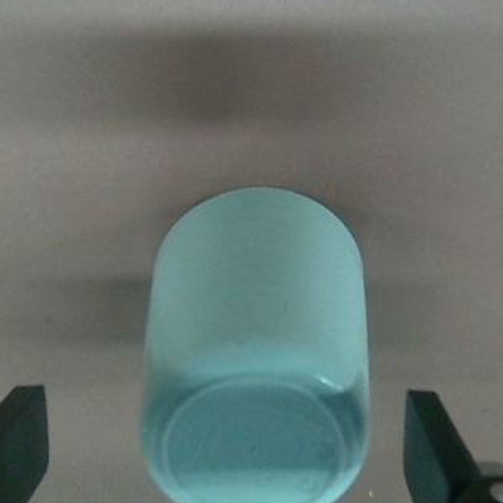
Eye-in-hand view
Input: need to line up on the cup seen at (257, 337), how much each way
Output: 0.7 centimeters to the right, then 2.7 centimeters up
